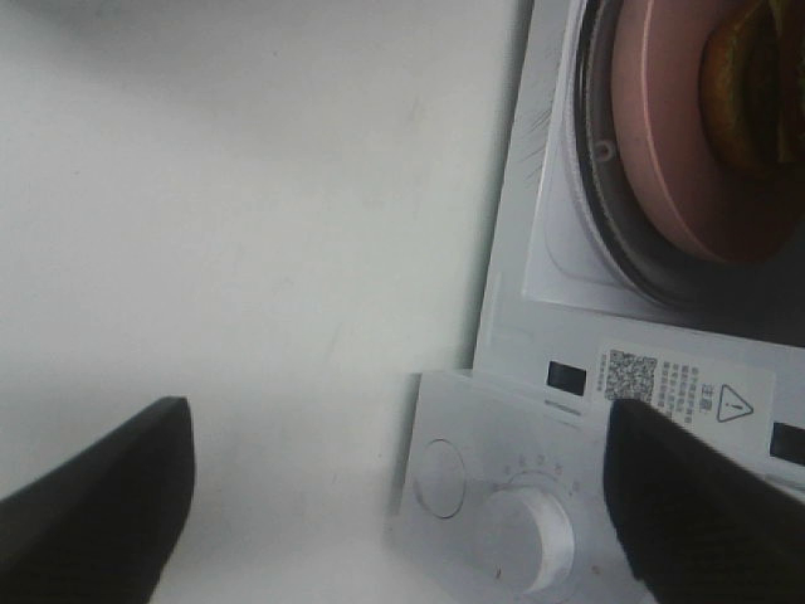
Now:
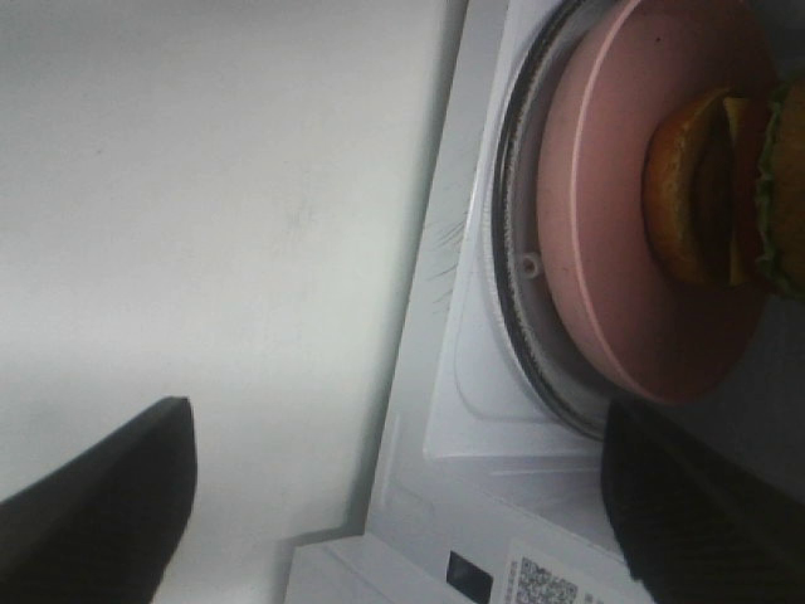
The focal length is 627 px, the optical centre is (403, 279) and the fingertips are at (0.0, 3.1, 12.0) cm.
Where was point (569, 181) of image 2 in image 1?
[640, 66]
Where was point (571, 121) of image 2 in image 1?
[640, 17]
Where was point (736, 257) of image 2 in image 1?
[783, 134]
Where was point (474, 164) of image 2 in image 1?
[557, 61]
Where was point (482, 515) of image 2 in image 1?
[575, 329]
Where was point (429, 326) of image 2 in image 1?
[523, 199]
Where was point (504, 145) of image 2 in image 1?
[582, 43]
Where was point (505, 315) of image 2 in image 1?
[585, 189]
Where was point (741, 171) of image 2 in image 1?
[785, 58]
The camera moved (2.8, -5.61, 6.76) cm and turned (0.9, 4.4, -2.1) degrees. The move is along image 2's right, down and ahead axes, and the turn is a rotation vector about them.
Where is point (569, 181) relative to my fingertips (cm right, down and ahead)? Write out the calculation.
Match in image 1: (640, 66)
Lens distortion: small
Corrected for the turn = (640, 66) rotated by (-0.9, -4.4, 2.1) degrees = (593, 90)
Disparity in y = 90 - 181 = -91 px
Pixels from centre = 90 - 279 = -189 px
Depth = (focal length · move down - pixels from centre · move ahead) / disparity = (627 · (-5.61) - (-189) · 6.76) / (-91) = (-3517.47 - (-1277.64)) / (-91) = -2239.83 / (-91) = 24.6 cm
Right of the camera = (x - centre x) · depth / focal length = (569 - 403) · 24.6 / 627 = 6.5 cm
Down from the camera = (y - centre y) · depth / focal length = (181 - 279) · 24.6 / 627 = -3.8 cm
From the fingertips = (right, down, depth) - fingertips = (6.5, -3.8, 24.6) - (0.0, 3.1, 12.0) = (6.5, -6.9, 12.6) cm
Is that point where the fingertips would close? no
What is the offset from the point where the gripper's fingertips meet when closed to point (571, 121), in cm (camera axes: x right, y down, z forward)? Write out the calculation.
Match in image 1: (640, 17)
Lens distortion: small
Corrected for the turn = (640, 17) rotated by (-0.9, -4.4, 2.1) degrees = (594, 43)
Disparity in y = 43 - 121 = -78 px
Pixels from centre = 43 - 279 = -236 px
Depth = (focal length · move down - pixels from centre · move ahead) / disparity = (627 · (-5.61) - (-236) · 6.76) / (-78) = (-3517.47 - (-1595.36)) / (-78) = -1922.11 / (-78) = 24.6 cm
Right of the camera = (x - centre x) · depth / focal length = (571 - 403) · 24.6 / 627 = 6.6 cm
Down from the camera = (y - centre y) · depth / focal length = (121 - 279) · 24.6 / 627 = -6.2 cm
From the fingertips = (right, down, depth) - fingertips = (6.6, -6.2, 24.6) - (0.0, 3.1, 12.0) = (6.6, -9.3, 12.6) cm
Is that point where the fingertips would close? no
